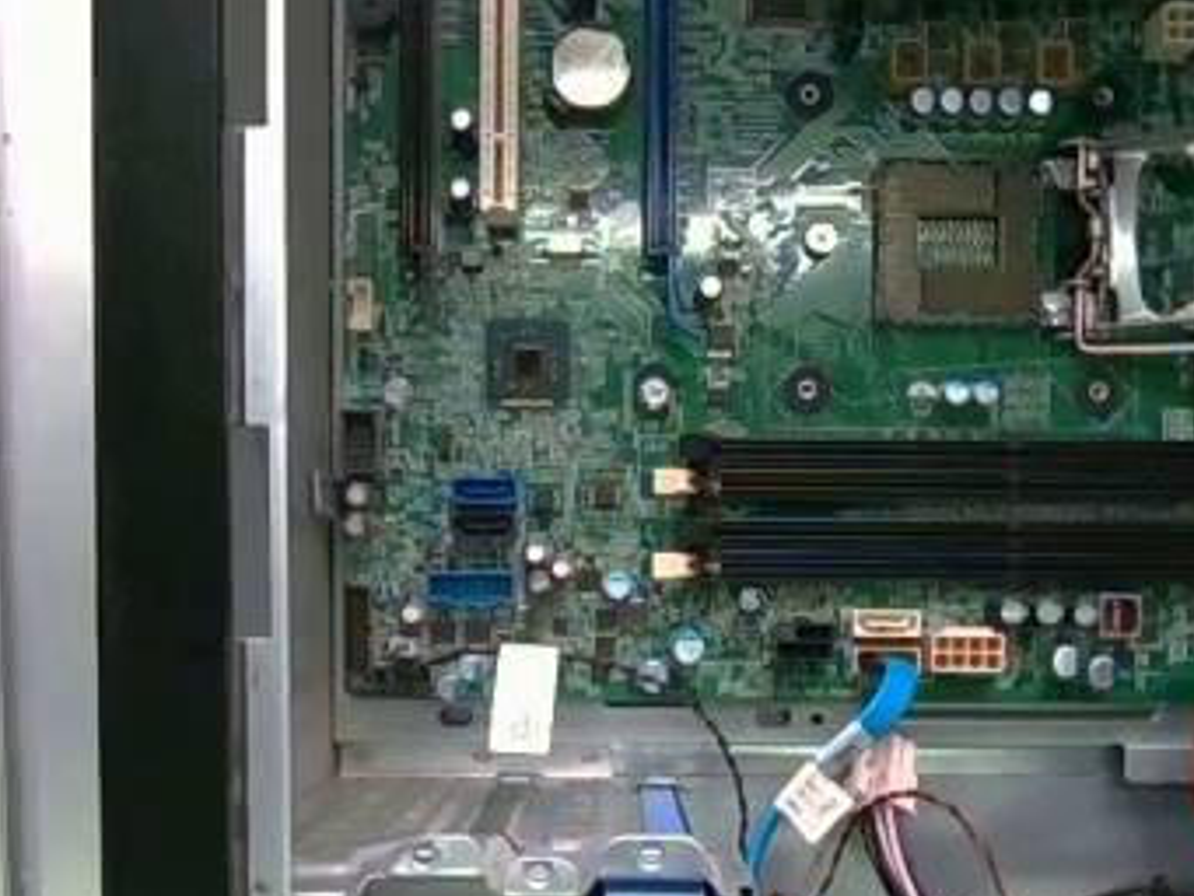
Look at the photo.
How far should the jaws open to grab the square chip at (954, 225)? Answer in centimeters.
4.0 centimeters

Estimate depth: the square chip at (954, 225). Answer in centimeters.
35.2 centimeters

